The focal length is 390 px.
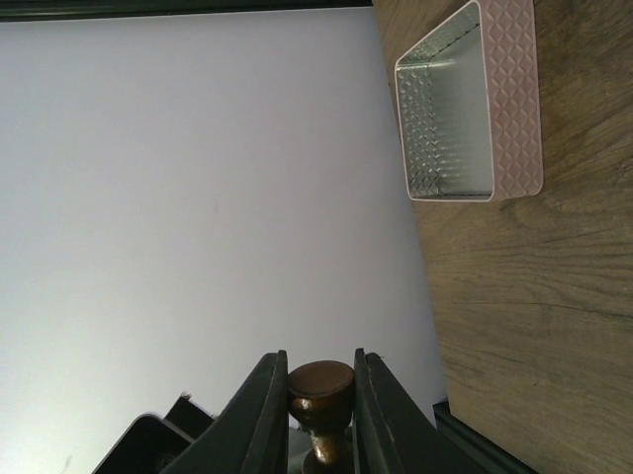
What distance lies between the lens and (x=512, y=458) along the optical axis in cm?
44.4

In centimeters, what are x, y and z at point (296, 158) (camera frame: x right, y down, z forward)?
(-3.1, -13.1, 64.5)

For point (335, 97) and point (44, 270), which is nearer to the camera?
point (44, 270)

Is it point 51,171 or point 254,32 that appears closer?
point 51,171

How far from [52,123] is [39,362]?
358mm

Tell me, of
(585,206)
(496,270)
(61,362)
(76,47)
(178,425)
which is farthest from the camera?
(76,47)

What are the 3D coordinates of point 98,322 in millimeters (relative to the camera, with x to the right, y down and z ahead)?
(-322, 128, 570)

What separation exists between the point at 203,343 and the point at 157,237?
0.178 m

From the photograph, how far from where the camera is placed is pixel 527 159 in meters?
0.331

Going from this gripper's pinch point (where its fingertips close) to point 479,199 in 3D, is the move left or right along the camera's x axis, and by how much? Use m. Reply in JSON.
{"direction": "right", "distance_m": 0.150}

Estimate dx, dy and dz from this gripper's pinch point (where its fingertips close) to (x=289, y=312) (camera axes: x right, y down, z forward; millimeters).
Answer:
(-42, 87, 524)

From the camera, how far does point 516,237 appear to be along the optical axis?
1.253 ft

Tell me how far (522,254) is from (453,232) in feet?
0.402

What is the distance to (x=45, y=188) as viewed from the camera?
0.575 metres

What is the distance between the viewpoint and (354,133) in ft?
2.186

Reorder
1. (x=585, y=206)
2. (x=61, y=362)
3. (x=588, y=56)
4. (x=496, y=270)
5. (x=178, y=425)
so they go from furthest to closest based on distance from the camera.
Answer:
(x=61, y=362)
(x=496, y=270)
(x=585, y=206)
(x=588, y=56)
(x=178, y=425)

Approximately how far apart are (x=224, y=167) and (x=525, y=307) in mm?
468

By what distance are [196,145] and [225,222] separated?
133 millimetres

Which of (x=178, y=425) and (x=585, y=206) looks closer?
(x=178, y=425)

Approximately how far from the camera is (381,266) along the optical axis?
65.2 centimetres

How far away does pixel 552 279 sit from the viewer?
346mm

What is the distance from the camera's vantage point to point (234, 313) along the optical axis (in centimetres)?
60.5

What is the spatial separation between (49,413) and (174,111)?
0.487 meters

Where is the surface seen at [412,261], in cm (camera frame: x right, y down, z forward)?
(16.8, 4.2, 66.2)

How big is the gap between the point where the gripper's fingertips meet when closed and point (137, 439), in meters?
0.107

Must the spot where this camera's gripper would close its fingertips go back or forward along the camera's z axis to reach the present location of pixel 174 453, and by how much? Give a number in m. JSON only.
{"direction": "forward", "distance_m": 0.065}

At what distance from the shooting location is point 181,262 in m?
0.598
